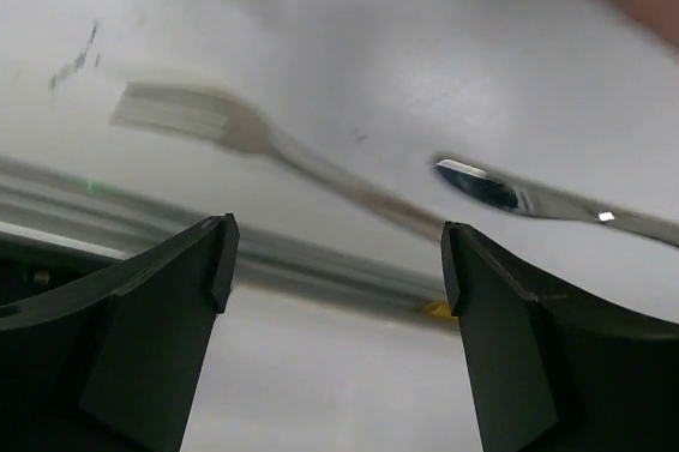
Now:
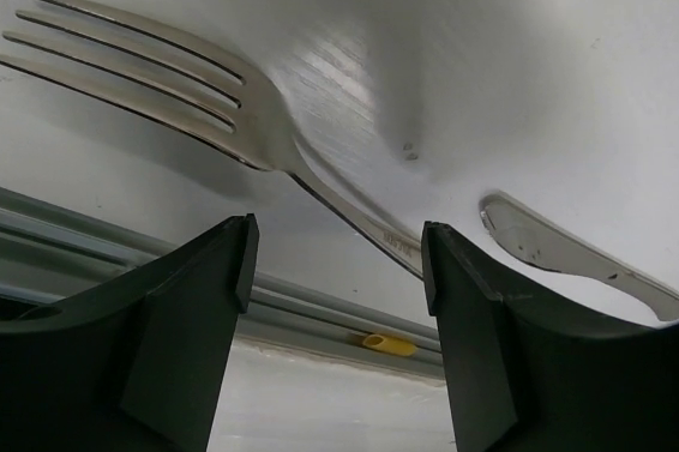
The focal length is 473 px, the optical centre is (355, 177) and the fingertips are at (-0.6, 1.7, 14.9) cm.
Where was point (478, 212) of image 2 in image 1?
[430, 168]
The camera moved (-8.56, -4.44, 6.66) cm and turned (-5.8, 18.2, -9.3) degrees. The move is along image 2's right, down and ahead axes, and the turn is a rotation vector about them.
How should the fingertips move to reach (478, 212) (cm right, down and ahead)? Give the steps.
In image 1: (430, 168)
Lens distortion: small
Corrected for the turn = (430, 168) rotated by (5.8, -18.2, 9.3) degrees = (283, 120)
Parallax in x = 283 − 478 = -195 px
Pixels from centre = 283 − 355 = -72 px
Depth = (focal length × move right − pixels from centre × move ahead) ÷ parallax = (473 × (-8.56) − (-72) × 6.66) ÷ (-195) = (-4048.88 − (-479.52)) ÷ (-195) = -3569.36 ÷ (-195) = 18.3 cm
Right of the camera = (x − centre x) × depth ÷ focal length = (478 − 355) × 18.3 ÷ 473 = 4.8 cm
Down from the camera = (y − centre y) × depth ÷ focal length = (212 − 177) × 18.3 ÷ 473 = 1.4 cm
Offset = (right, down, depth) − fingertips = (4.8, 1.4, 18.3) − (-0.6, 1.7, 14.9) = (5.4, -0.3, 3.4) cm
Between the fingers? no
